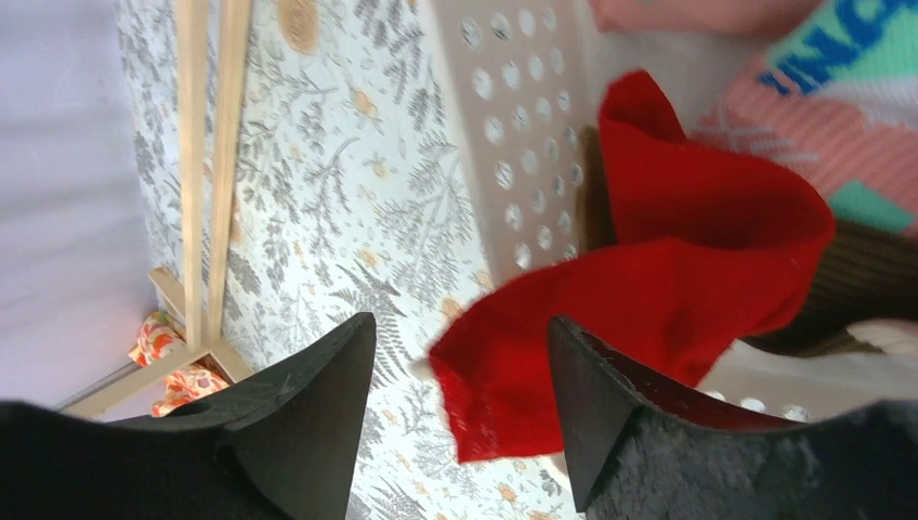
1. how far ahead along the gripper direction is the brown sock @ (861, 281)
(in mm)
around 14 mm
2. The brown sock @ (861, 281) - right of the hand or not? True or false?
true
